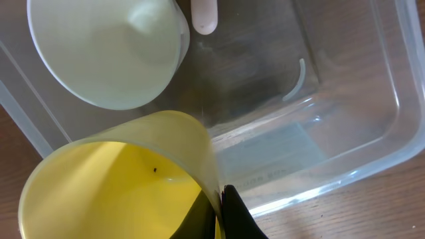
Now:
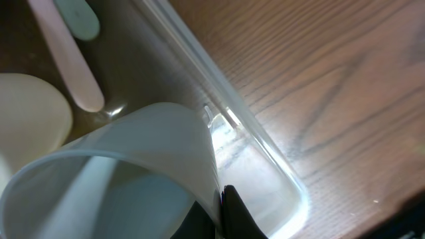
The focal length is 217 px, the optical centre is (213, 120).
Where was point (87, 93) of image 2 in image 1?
[201, 18]
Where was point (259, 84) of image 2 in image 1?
[361, 53]
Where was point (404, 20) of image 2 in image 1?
out of view
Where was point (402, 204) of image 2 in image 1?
out of view
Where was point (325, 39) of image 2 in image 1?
out of view
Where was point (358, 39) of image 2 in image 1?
out of view
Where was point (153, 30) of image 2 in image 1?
out of view
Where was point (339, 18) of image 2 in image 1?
out of view
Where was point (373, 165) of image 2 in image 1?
out of view
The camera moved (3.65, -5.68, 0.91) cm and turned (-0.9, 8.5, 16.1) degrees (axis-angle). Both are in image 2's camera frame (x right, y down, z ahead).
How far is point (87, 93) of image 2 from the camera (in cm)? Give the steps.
Match in image 1: (201, 18)
Lens distortion: small
Corrected for the turn = (201, 18) rotated by (0.9, -8.5, -16.1) degrees = (139, 23)
Shift in y = 23 - 93 = -70 px
Pixels from centre = 23 - 120 = -97 px
Depth = (focal length × move down - pixels from centre × move ahead) / shift = (217 × (-5.68) - (-97) × 0.91) / (-70) = (-1232.56 - (-88.27)) / (-70) = -1144.29 / (-70) = 16.3 cm
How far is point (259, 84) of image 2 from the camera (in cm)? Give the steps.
Match in image 1: (361, 53)
Lens distortion: small
Corrected for the turn = (361, 53) rotated by (0.9, -8.5, -16.1) degrees = (297, 23)
Shift in y = 23 - 84 = -61 px
Pixels from centre = 23 - 120 = -97 px
Depth = (focal length × move down - pixels from centre × move ahead) / shift = (217 × (-5.68) - (-97) × 0.91) / (-61) = (-1232.56 - (-88.27)) / (-61) = -1144.29 / (-61) = 18.8 cm
